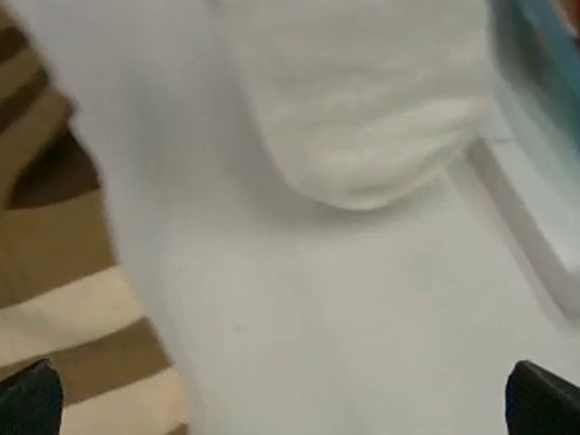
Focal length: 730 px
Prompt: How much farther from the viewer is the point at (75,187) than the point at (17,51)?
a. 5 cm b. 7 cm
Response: a

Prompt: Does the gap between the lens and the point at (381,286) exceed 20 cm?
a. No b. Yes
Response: b

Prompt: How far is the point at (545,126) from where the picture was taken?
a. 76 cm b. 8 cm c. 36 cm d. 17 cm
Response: c

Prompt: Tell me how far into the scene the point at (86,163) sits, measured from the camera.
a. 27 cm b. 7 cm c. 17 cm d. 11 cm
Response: a

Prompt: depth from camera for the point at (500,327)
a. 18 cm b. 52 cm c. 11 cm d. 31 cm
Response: d

